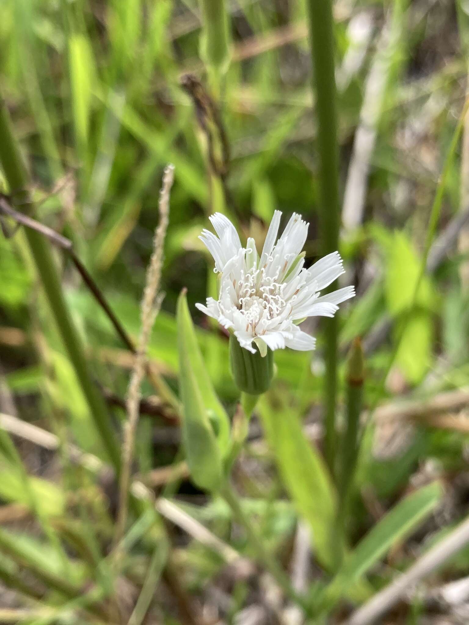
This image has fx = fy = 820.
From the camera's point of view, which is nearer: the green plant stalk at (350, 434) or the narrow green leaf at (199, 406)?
narrow green leaf

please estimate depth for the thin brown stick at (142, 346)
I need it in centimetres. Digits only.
13.3

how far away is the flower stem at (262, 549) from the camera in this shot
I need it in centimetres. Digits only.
14.1

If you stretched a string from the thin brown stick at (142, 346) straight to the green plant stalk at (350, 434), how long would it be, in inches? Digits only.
1.5

